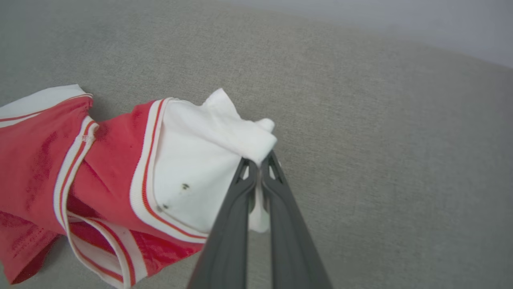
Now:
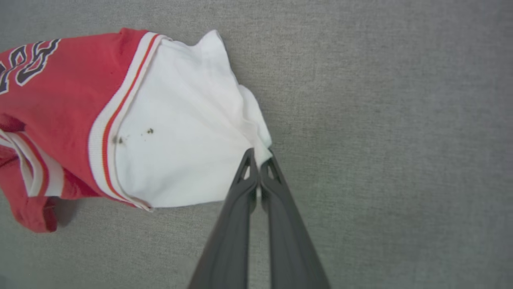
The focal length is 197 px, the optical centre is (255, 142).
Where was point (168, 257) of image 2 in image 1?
out of view
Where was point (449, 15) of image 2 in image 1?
[452, 183]
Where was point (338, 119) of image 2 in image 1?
[368, 251]
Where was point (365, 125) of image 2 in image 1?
[388, 260]
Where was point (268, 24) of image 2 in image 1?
[321, 157]
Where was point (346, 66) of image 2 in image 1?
[377, 208]
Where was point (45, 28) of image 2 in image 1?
[118, 93]
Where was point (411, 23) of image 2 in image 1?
[426, 184]
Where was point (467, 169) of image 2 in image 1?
out of view
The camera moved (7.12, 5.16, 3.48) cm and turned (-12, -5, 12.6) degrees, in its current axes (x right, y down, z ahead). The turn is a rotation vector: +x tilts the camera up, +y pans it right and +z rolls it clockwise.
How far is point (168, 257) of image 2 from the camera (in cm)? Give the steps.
Same point in image 1: out of view, so can't triangulate
Estimated depth: about 15.9 cm
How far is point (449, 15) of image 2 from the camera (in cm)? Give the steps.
Same point in image 1: (452, 183)
Lens distortion: too large to triangulate
Estimated depth: about 13.6 cm
